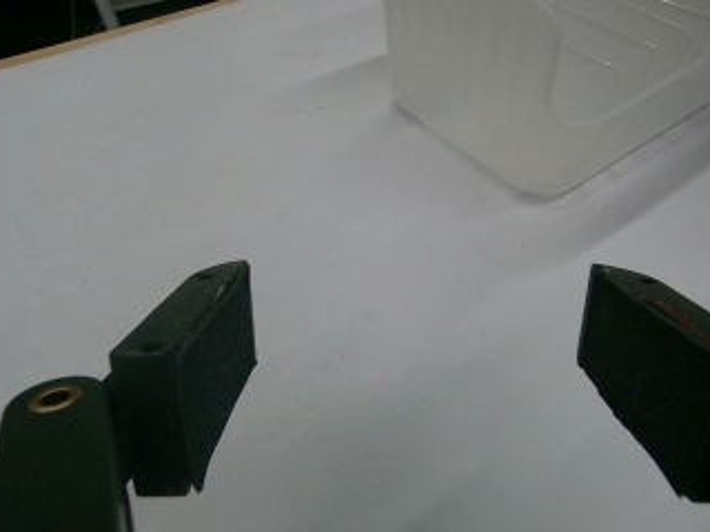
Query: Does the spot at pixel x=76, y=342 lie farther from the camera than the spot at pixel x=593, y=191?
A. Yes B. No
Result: B.
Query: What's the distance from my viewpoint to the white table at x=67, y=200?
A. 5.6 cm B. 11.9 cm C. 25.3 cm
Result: C.
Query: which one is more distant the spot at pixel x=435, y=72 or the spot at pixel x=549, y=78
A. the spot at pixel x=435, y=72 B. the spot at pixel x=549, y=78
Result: A.
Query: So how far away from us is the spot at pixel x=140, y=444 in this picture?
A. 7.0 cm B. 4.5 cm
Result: A.
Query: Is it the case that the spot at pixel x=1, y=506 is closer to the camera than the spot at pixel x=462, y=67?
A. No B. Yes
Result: B.
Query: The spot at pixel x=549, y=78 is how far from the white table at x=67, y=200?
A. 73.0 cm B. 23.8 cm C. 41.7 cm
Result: B.
